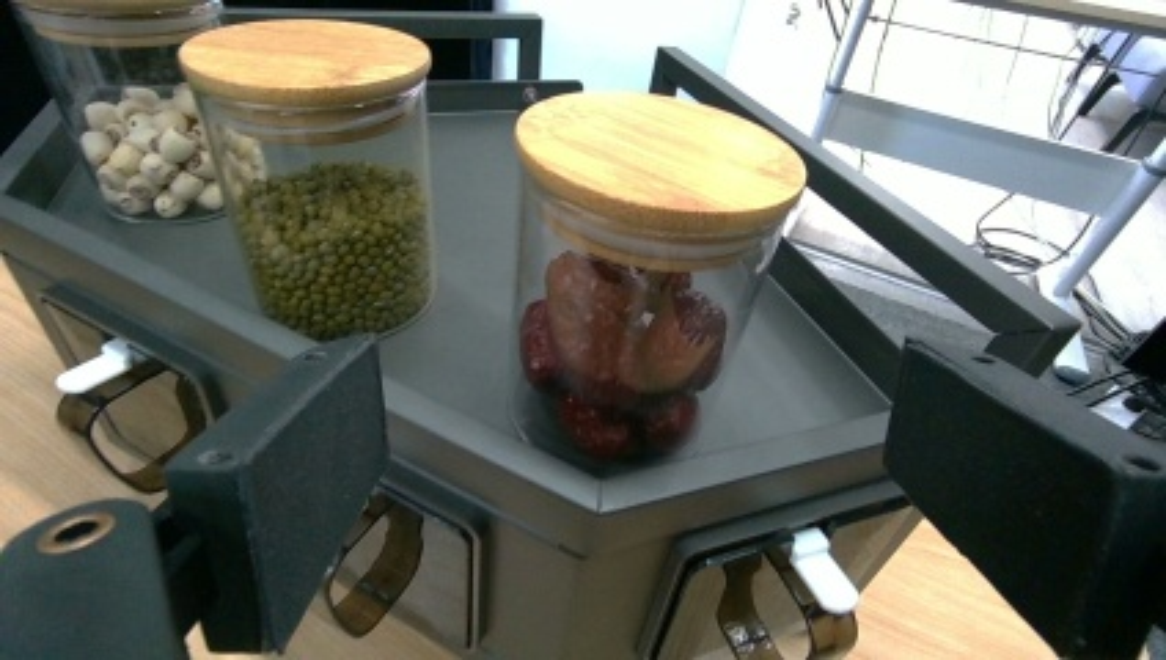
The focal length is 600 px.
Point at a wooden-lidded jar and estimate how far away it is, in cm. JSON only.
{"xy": [661, 182], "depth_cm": 12.0}
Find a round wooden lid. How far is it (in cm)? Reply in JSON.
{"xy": [298, 61], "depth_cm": 16.2}
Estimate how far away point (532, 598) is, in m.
0.175
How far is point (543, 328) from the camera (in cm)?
14.9
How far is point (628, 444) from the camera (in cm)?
16.0
